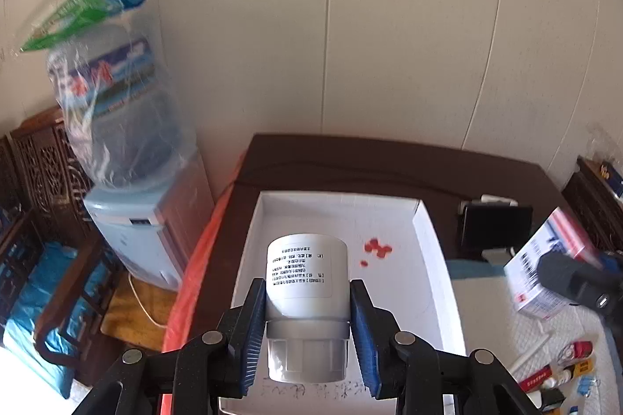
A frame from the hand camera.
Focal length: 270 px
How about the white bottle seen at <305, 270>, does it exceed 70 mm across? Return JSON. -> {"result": false}
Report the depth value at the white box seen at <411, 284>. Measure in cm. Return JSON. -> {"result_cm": 33.3}
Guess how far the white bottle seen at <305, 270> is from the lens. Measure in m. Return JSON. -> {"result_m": 0.100}
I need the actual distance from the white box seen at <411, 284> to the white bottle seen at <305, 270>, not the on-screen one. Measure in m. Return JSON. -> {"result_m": 0.278}
